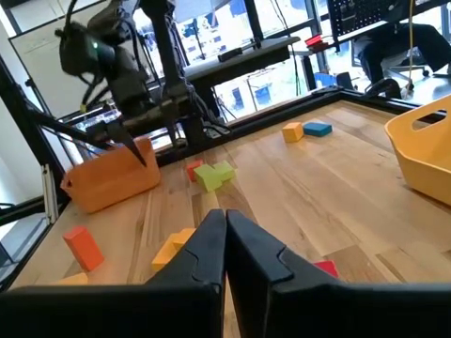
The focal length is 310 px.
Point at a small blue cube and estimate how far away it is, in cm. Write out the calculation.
Position in the image: (315, 130)
Opposite edges: (303, 127), (331, 131)
Apparent size = √((331 - 303)² + (131 - 127)²) = 28 px
Physical size ≈ 5.4 cm
Distance = focal length · physical size / apparent size = 310 · 5.4 / 28 = 59.8 cm
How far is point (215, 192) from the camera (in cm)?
54.1
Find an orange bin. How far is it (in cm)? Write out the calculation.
Position in the image: (120, 176)
Opposite edges: (70, 195), (155, 159)
Apparent size = √((155 - 70)² + (195 - 159)²) = 92 px
Physical size ≈ 18.8 cm
Distance = focal length · physical size / apparent size = 310 · 18.8 / 92 = 63.3 cm
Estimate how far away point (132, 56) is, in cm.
52.5
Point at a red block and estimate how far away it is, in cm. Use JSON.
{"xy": [197, 163], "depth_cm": 63.5}
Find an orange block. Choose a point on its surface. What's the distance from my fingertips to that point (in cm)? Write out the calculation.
Where the fingertips would meet: at (229, 222), depth ≈ 10.9 cm
Orange block: at (78, 238), depth ≈ 43.3 cm
Ahead = object depth - fingertip depth = 43.3 - 10.9 = 32.4 cm
Right of the fingertips ≈ -18.3 cm
Down from the fingertips ≈ 7.9 cm
Total distance = √(ahead² + right² + down²) = √(32.4² + (-18.3)² + 7.9²) = 38.0 cm
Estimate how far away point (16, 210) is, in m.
0.793
